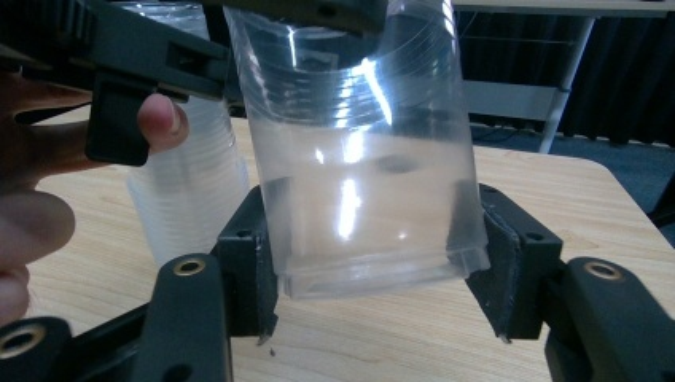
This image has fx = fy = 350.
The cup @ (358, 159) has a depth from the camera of 8cm.
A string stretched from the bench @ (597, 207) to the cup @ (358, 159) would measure 37cm.
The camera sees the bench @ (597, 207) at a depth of 34cm.
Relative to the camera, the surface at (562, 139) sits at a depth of 193cm.
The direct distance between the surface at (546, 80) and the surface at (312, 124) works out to 217cm.
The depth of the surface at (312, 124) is 8cm.
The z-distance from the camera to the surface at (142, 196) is 19cm.
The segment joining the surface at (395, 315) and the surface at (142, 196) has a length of 18cm.
